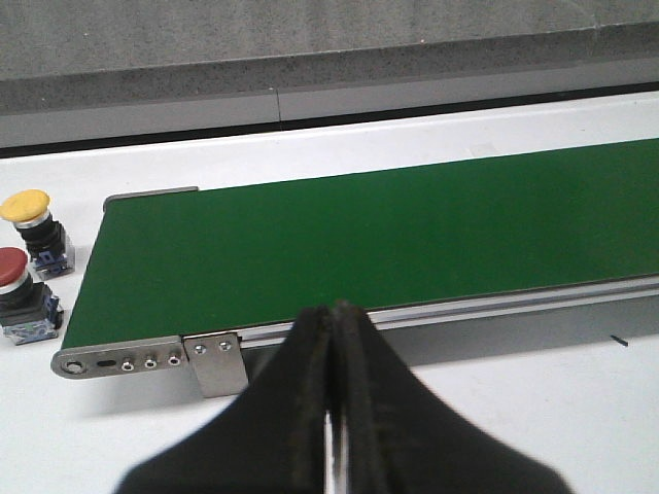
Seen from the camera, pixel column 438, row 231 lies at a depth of 38 centimeters.
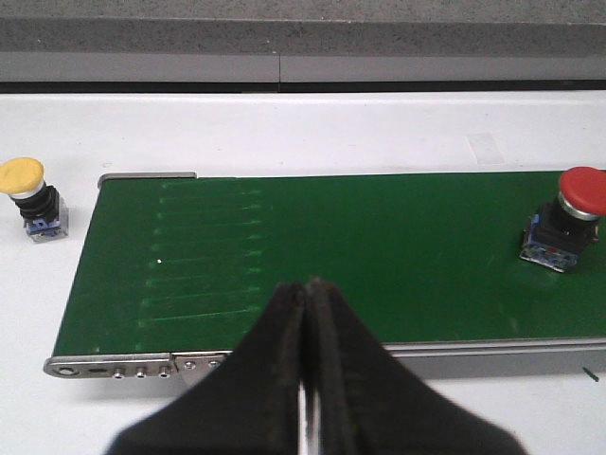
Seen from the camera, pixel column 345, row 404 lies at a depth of 6 centimeters.
